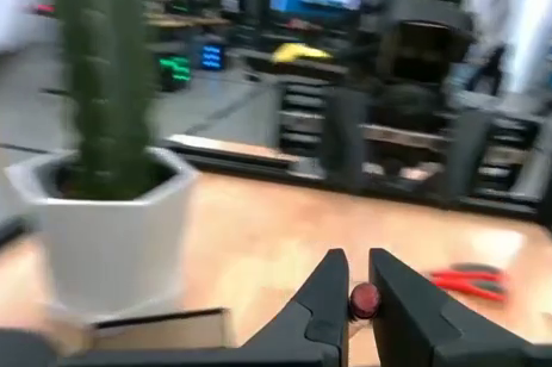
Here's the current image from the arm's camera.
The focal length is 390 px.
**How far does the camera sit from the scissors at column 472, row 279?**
474 millimeters

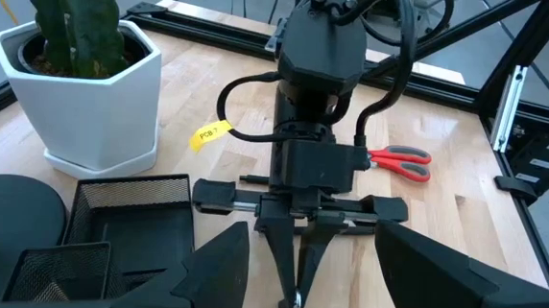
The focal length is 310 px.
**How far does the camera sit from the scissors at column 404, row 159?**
457 millimeters

